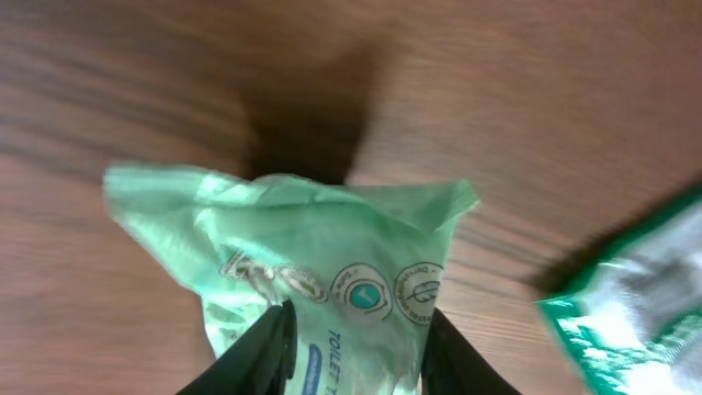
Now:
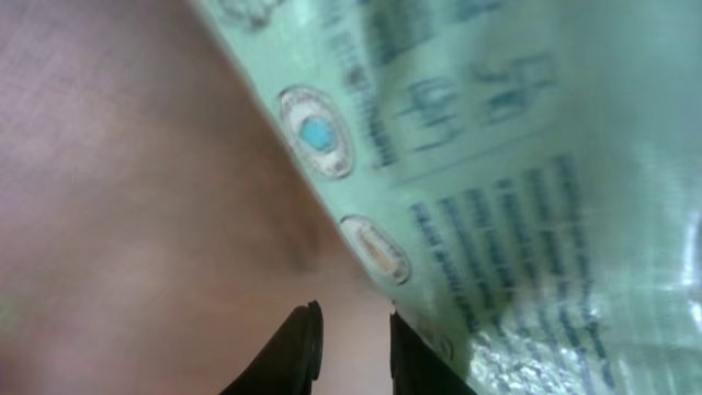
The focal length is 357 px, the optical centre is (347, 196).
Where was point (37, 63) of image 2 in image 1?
out of view
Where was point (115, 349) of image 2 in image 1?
out of view
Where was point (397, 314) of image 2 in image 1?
on the gripper
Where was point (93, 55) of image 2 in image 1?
out of view
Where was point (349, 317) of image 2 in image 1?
[141, 356]
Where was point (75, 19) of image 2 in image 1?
out of view
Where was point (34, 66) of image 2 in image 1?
out of view
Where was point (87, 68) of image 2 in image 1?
out of view
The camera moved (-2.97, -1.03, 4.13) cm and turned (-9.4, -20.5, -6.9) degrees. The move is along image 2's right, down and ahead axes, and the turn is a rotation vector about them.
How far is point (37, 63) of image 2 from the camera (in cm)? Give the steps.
In image 1: out of view, so can't triangulate
Estimated depth: about 7.4 cm
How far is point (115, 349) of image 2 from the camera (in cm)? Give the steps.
In image 1: out of view, so can't triangulate
Estimated depth: about 14.9 cm
